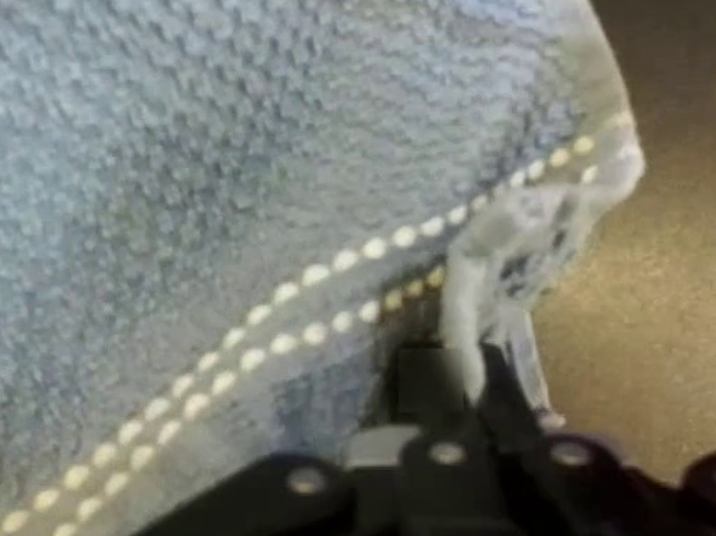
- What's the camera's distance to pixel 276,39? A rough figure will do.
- about 17 centimeters
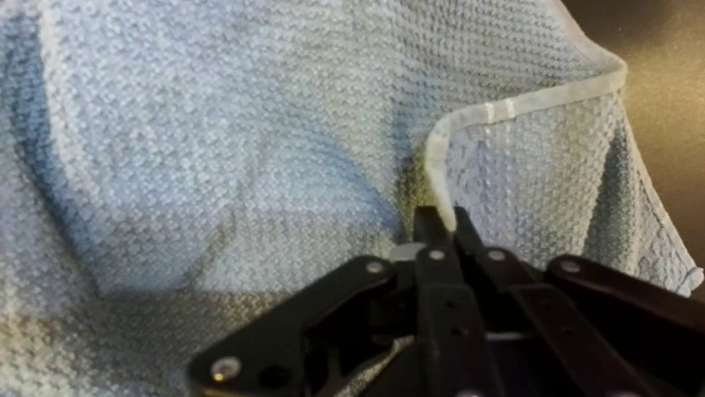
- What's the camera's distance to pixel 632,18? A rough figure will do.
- about 25 centimeters
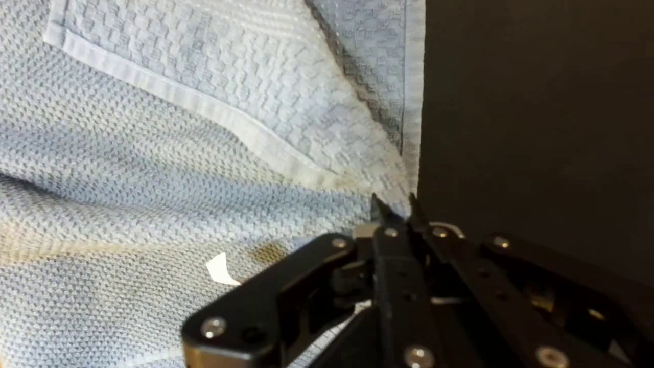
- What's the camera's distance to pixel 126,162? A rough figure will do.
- about 25 centimeters
